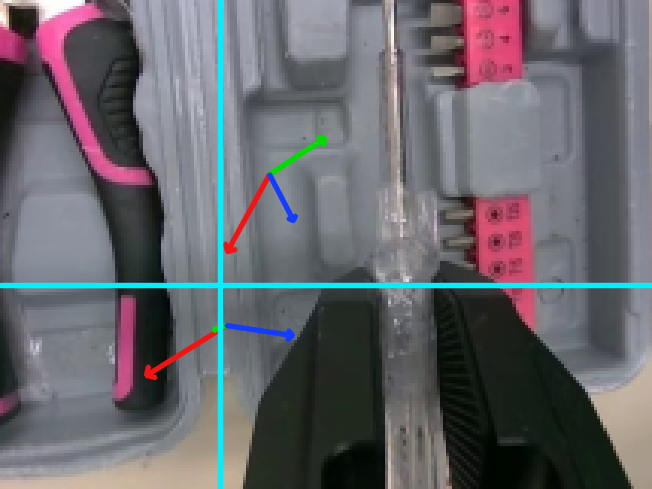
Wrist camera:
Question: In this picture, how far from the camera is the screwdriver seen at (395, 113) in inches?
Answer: 4.2

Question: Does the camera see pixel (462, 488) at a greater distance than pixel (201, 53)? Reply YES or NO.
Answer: NO.

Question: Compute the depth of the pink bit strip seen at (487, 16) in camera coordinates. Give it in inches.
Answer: 5.6

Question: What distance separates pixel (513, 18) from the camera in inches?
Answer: 5.6

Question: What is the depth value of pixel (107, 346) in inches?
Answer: 6.1

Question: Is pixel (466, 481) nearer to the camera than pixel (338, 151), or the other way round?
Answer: pixel (466, 481)

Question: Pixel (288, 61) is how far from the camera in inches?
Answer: 5.7

